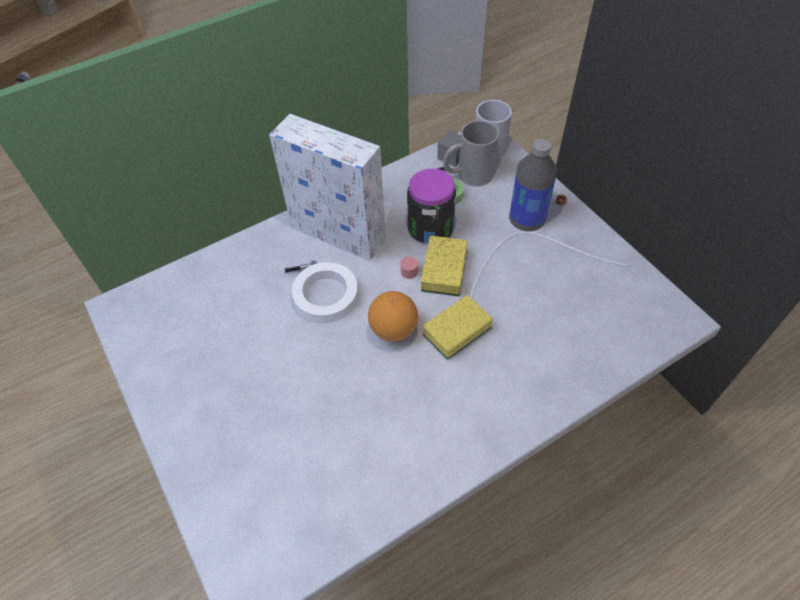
From the camera, how far is the sponge located at (444, 266)?
110.4 cm

From where this photo was taken, how far away is the jar located at (431, 205)?
109.1 cm

Could you figure out which of the point at (435, 267) and the point at (202, 236) is farther away?
the point at (202, 236)

In the actual world, the jar located at (431, 205) is how far from the point at (432, 190)?
2.6 cm

How far would I have to move to get from the point at (385, 239) to the point at (269, 207) in a straight line?
61.6 cm

